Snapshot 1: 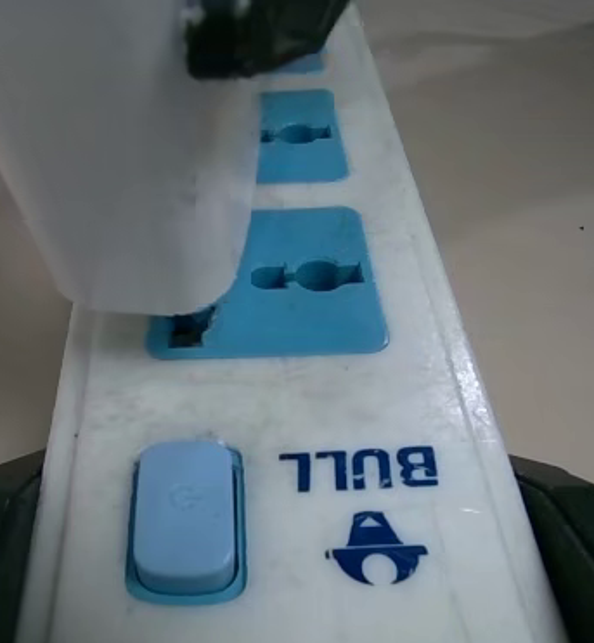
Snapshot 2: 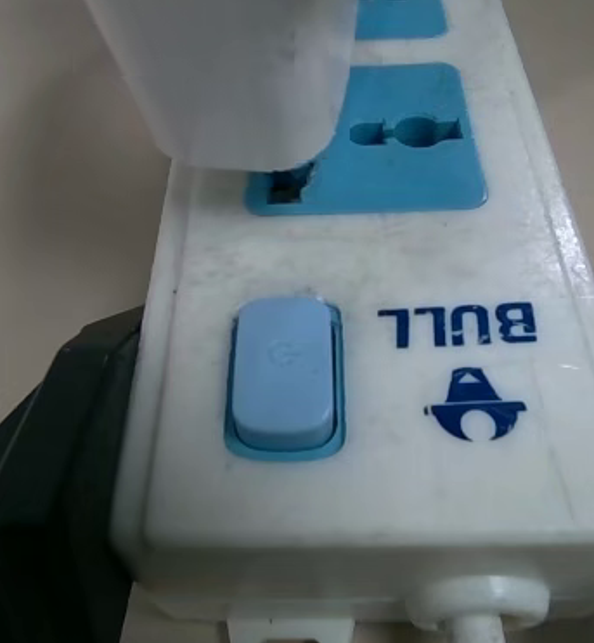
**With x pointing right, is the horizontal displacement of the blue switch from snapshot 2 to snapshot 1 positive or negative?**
Negative

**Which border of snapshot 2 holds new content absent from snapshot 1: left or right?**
Left

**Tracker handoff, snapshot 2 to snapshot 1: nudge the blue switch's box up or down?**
Down

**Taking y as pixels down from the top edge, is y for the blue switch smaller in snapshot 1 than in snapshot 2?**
No

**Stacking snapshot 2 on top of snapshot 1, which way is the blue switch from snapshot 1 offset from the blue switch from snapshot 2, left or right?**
Left

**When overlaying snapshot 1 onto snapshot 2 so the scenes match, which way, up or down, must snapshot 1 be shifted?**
Up

